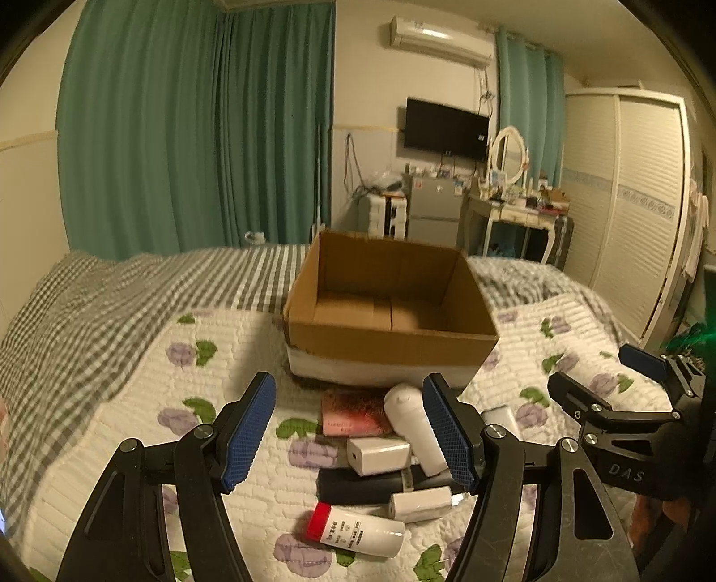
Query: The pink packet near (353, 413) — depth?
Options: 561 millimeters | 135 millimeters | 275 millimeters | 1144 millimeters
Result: 275 millimeters
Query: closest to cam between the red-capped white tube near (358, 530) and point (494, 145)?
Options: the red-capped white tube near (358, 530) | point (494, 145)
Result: the red-capped white tube near (358, 530)
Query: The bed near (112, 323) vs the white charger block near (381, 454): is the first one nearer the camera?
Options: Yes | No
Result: No
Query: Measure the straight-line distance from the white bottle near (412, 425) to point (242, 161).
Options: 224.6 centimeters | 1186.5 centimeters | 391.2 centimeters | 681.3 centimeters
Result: 224.6 centimeters
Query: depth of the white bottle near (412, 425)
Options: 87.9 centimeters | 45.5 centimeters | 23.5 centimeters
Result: 23.5 centimeters
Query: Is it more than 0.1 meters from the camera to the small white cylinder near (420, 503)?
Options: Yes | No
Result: Yes
